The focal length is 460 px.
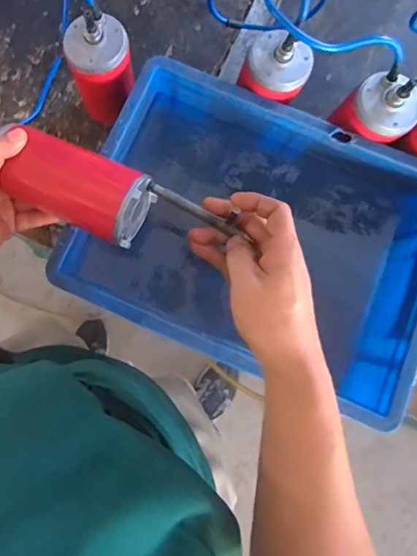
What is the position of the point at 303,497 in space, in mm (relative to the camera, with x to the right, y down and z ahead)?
(65, 153, 374)

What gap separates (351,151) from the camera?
545mm

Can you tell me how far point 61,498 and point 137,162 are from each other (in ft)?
1.444

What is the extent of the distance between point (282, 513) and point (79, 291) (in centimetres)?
26.9

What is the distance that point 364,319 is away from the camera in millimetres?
637

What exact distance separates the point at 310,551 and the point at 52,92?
61.3 cm

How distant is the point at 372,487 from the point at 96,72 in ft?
4.392

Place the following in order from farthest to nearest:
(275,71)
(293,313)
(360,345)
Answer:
(360,345), (275,71), (293,313)

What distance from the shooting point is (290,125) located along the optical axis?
0.537m

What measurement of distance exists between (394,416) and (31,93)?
0.621 m

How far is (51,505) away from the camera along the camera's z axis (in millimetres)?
261

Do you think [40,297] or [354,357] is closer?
[354,357]

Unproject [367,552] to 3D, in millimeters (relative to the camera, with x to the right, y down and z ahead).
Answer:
(107, 186, 375)

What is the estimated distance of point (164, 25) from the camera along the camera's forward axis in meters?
0.658

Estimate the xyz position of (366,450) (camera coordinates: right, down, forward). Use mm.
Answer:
(415, 448, 1405)

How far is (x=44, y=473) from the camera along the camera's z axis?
0.282m

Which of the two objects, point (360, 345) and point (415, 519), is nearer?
point (360, 345)

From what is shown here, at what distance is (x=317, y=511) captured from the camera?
370 mm

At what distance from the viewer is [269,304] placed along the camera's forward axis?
39.7 cm

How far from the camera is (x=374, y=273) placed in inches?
25.18

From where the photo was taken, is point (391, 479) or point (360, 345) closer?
point (360, 345)

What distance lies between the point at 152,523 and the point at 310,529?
12.7 centimetres

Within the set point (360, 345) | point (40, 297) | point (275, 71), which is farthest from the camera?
point (40, 297)
